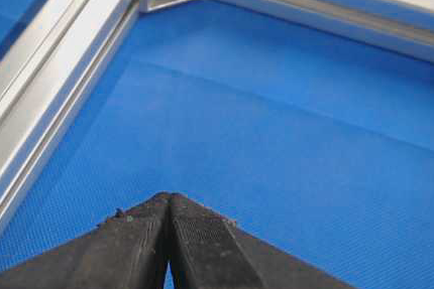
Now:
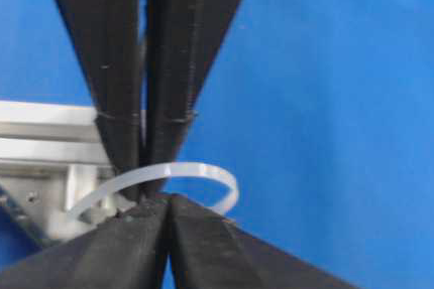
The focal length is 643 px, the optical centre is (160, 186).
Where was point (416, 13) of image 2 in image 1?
out of view
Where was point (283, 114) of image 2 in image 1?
out of view
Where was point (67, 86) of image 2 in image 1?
out of view
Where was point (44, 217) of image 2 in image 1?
out of view
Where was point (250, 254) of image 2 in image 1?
on the gripper
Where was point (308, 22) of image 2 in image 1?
out of view
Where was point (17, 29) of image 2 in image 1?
out of view
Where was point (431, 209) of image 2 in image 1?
out of view
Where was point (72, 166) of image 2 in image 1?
out of view
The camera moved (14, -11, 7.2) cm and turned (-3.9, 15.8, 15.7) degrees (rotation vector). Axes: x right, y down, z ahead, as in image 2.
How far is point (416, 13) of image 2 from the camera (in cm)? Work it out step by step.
Match in image 1: out of view, so can't triangulate
Estimated depth ~ 37.2 cm
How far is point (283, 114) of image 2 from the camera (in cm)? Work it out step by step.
Match in image 1: out of view, so can't triangulate
Estimated depth ~ 31.7 cm
